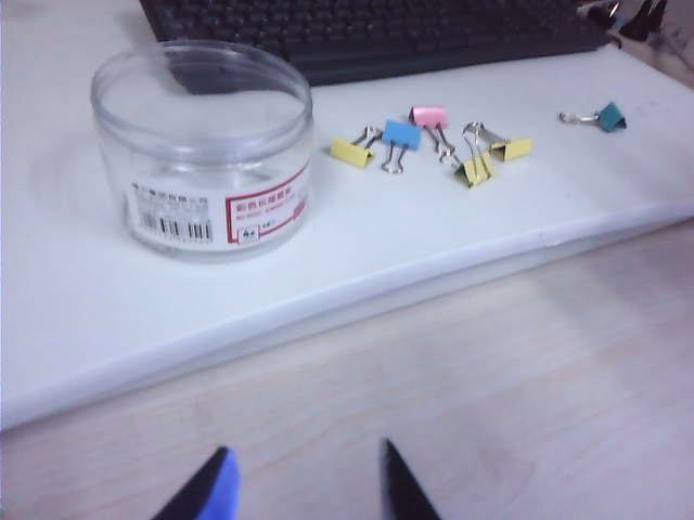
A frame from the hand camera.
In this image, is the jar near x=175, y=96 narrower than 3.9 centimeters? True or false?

false

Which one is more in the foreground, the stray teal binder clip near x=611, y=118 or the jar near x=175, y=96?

the jar

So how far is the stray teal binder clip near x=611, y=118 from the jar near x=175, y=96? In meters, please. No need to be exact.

about 0.33 meters

